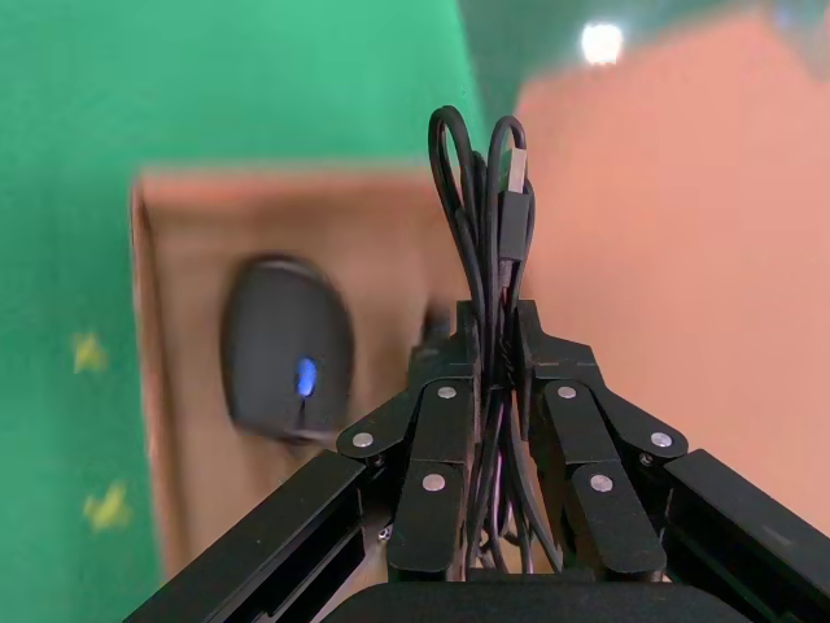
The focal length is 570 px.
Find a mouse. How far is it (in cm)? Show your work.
Pixel: (287, 331)
Endpoints: (287, 257), (287, 443)
Apparent span = 443 − 257 = 186 px
Real span ≈ 9.7 cm
Depth = focal length × real span / apparent span = 570 × 9.7 / 186 = 29.7 cm
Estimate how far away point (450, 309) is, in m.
0.341
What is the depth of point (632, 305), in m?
0.278
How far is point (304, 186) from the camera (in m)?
0.277
